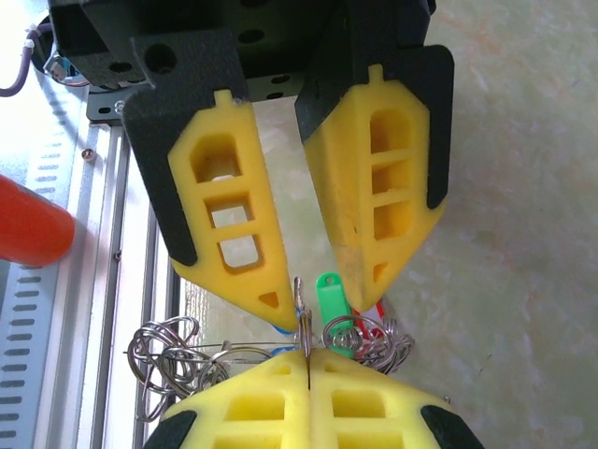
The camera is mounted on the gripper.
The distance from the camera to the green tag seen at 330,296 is 272 mm.
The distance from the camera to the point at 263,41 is 92 mm.
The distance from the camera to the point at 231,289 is 89 mm.
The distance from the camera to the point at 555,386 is 260 mm.
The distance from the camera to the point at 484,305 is 277 mm.
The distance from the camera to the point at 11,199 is 228 mm.
